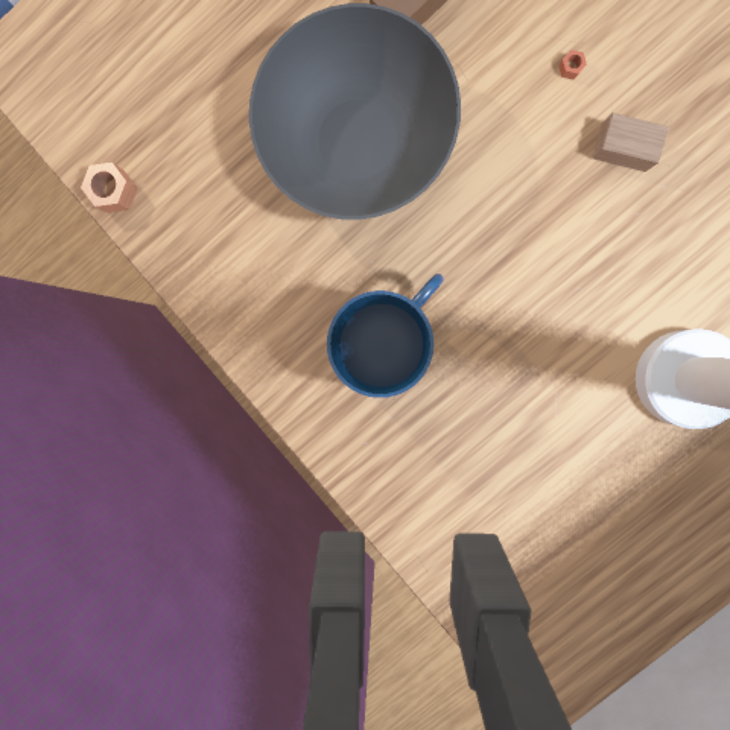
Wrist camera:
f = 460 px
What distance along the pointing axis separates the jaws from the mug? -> 35cm.
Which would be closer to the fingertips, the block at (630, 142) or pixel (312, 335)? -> It's pixel (312, 335).
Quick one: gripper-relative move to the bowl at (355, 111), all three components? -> The bowl is 2cm to the left, 19cm up and 40cm forward.
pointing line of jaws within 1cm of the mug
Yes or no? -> No
